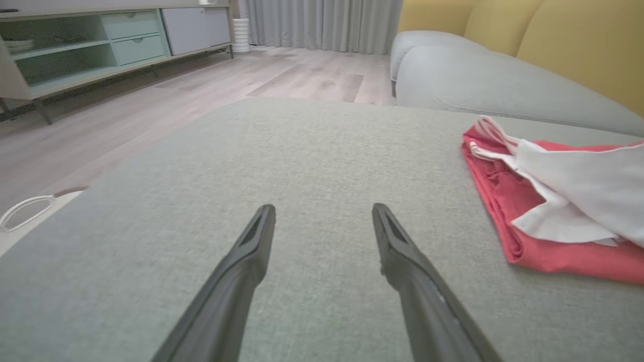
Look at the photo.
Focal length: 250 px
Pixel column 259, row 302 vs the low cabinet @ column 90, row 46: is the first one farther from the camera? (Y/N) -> N
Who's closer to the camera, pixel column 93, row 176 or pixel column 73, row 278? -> pixel column 73, row 278
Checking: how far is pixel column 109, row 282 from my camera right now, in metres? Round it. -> about 0.16 m
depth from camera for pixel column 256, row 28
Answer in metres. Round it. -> about 3.38 m
